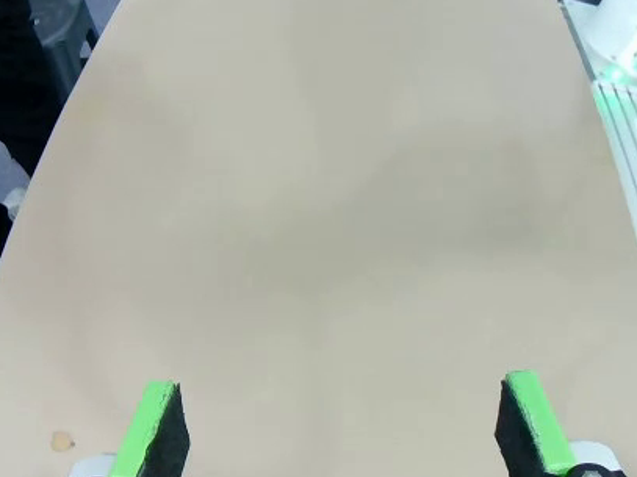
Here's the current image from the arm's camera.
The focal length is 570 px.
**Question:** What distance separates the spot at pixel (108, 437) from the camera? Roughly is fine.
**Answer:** 38 cm

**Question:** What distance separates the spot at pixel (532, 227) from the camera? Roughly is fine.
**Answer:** 51 cm

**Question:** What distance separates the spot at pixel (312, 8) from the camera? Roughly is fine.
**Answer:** 66 cm

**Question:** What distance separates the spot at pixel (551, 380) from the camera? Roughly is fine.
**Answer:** 43 cm

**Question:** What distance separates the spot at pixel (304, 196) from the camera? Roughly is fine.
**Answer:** 51 cm

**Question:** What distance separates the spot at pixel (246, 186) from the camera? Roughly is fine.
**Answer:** 51 cm

